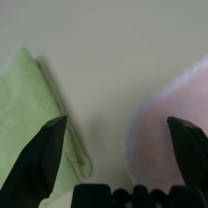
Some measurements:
Of the pair the folded green towel located at (10,129) and the surface at (67,175), the one farther out is the folded green towel located at (10,129).
The surface at (109,97) lies at roughly 18.4 cm from the camera.
From the viewpoint of this photo, the surface at (84,72) is 21.0 cm away.
